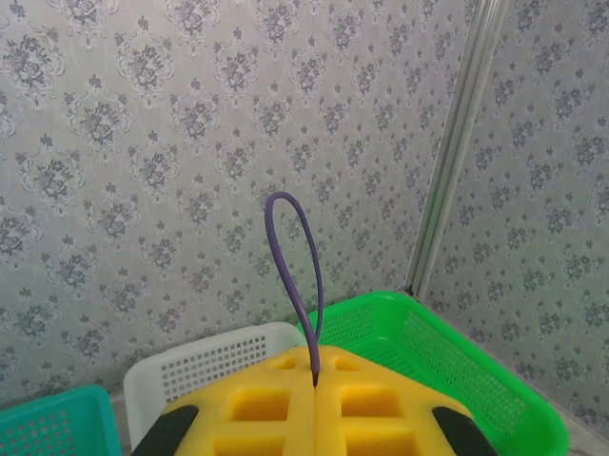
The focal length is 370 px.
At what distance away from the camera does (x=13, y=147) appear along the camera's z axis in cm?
40.7

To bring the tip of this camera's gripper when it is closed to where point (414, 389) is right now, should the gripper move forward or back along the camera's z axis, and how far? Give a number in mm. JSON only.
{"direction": "back", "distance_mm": 24}

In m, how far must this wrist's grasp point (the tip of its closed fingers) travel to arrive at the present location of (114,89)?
0.46

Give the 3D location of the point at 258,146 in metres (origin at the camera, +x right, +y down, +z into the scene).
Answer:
(-0.077, -0.125, 0.570)

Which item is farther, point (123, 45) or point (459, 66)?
point (459, 66)

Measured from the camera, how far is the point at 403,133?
2.393 feet

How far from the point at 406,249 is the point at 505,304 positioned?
0.795 ft

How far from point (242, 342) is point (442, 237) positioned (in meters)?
0.54

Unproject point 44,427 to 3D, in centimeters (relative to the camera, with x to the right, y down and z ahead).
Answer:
(-32.5, 24.5, 45.3)

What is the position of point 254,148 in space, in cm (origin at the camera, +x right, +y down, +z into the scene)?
(-8.3, -12.2, 56.8)

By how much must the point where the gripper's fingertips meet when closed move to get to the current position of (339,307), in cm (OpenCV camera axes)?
(5.4, 11.0, 59.6)

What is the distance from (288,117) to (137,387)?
441 mm

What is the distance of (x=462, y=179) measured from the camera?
2.661 ft

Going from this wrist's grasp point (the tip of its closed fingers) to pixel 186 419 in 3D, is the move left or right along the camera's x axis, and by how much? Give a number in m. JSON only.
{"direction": "left", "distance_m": 0.021}

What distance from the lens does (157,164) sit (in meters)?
0.50

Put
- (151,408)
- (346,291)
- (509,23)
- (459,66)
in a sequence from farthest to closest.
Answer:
(346,291) > (459,66) > (509,23) > (151,408)

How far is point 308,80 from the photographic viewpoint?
568 millimetres

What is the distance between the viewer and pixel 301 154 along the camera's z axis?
618mm

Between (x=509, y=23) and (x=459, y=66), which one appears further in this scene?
(x=459, y=66)

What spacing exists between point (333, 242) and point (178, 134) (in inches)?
14.62

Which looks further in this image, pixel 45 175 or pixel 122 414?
pixel 122 414

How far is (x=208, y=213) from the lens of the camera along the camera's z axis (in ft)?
1.88

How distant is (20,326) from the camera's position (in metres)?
0.49

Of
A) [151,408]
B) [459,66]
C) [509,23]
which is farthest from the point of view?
[459,66]

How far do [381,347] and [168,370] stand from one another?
0.40 metres

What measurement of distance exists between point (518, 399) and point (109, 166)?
0.66 metres

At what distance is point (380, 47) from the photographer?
0.61m
